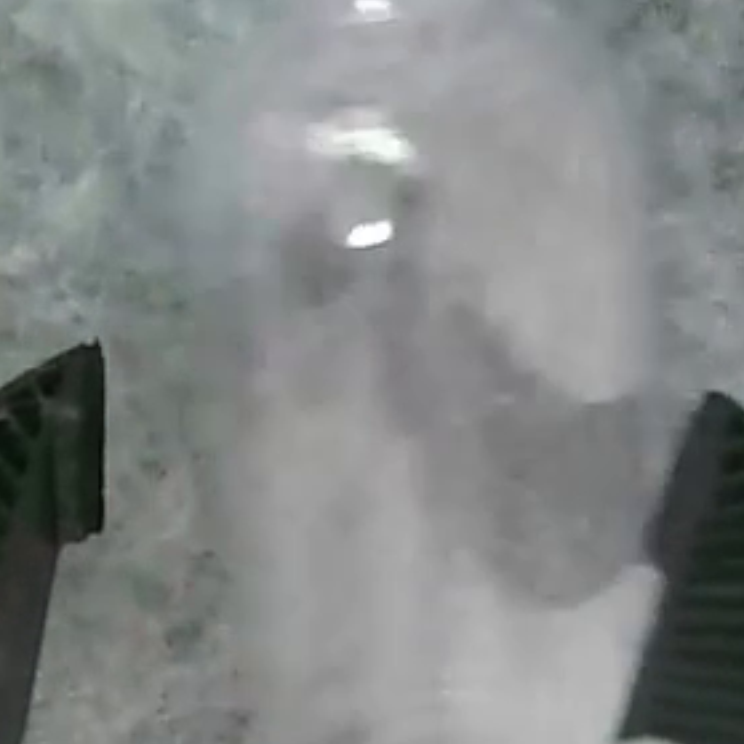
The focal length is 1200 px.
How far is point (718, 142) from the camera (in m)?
0.142
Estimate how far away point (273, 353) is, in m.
0.141
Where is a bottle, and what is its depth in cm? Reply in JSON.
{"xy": [436, 462], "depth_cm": 14.9}
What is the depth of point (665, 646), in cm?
9.1
